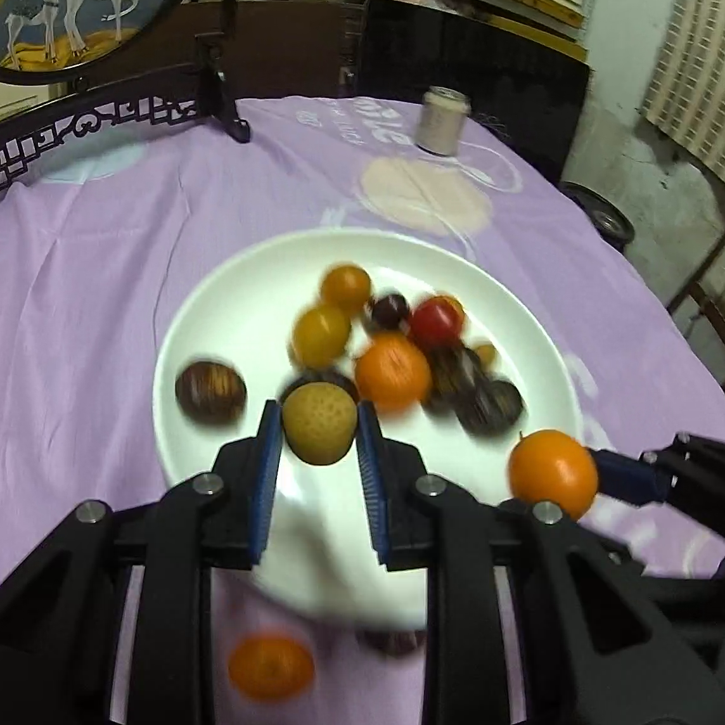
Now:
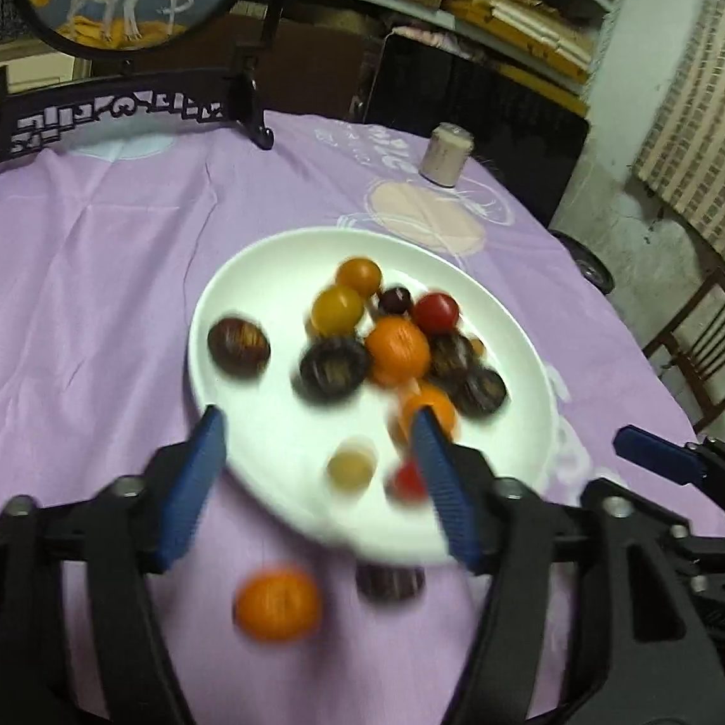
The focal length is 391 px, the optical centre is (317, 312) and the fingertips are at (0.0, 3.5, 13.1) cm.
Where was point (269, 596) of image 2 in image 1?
[257, 662]
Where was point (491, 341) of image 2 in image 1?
[503, 339]
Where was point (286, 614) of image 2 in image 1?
[276, 676]
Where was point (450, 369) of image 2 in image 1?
[454, 389]
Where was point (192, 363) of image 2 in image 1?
[156, 423]
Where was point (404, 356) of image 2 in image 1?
[398, 383]
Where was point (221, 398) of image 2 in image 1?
[192, 458]
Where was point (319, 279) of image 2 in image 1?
[301, 293]
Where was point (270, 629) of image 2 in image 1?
[262, 690]
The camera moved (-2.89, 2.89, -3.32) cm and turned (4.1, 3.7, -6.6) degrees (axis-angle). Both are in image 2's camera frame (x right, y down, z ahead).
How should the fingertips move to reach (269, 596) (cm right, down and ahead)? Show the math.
In image 1: (257, 662)
Lens distortion: too large to triangulate
Estimated depth ≈ 13.2 cm
Right of the camera ≈ -2.0 cm
Down from the camera ≈ 12.1 cm
From the fingertips = (right, down, depth) - fingertips = (-2.0, 12.1, 13.2) - (0.0, 3.5, 13.1) = (-2.0, 8.6, 0.1) cm
Between the fingers? no
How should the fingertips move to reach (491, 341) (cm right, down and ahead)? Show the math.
In image 1: (503, 339)
Lens distortion: large, but it has little effect on this depth
With the camera's turn undone = (503, 339) rotated by (-4.1, -3.7, 6.6) degrees = (469, 386)
Disparity in y = 386 - 341 = 45 px
Pixels from centre = 386 - 312 = 74 px
Depth = (focal length · move down - pixels from centre · move ahead) / disparity = (391 · 2.89 - 74 · (-3.32)) / 45 = (1129.99 - (-245.68)) / 45 = 1375.67 / 45 = 30.6 cm
Right of the camera ≈ 14.8 cm
Down from the camera ≈ 2.5 cm
From the fingertips = (right, down, depth) - fingertips = (14.8, 2.5, 30.6) - (0.0, 3.5, 13.1) = (14.8, -1.0, 17.5) cm
Between the fingers? no
